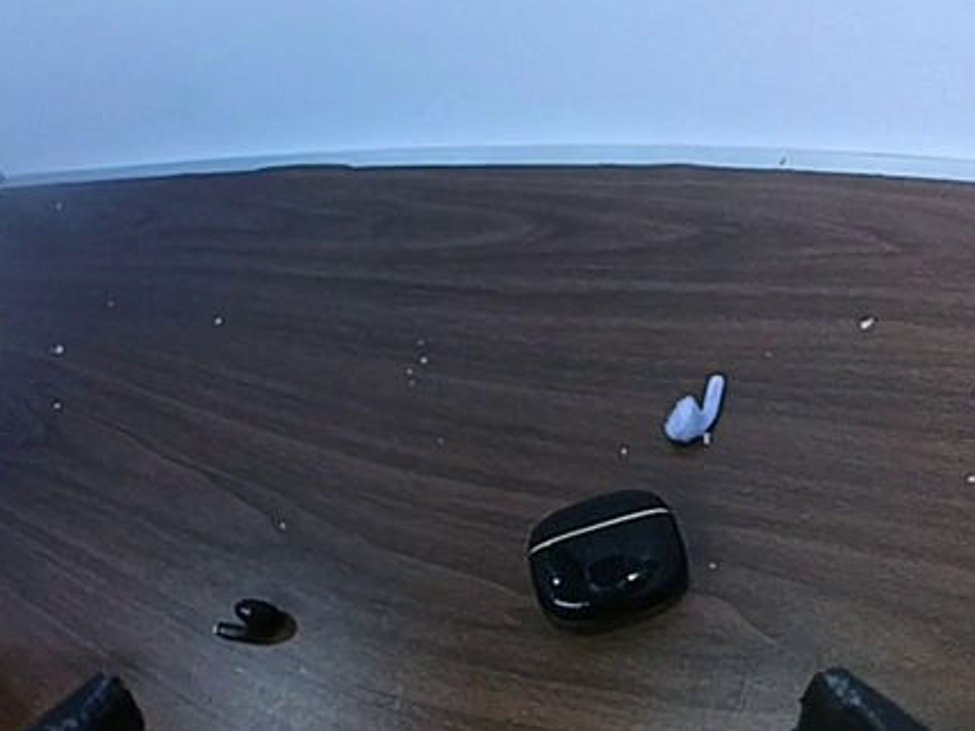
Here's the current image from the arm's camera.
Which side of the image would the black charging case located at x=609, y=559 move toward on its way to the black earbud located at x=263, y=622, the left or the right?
Left.
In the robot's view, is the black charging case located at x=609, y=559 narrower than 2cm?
No.
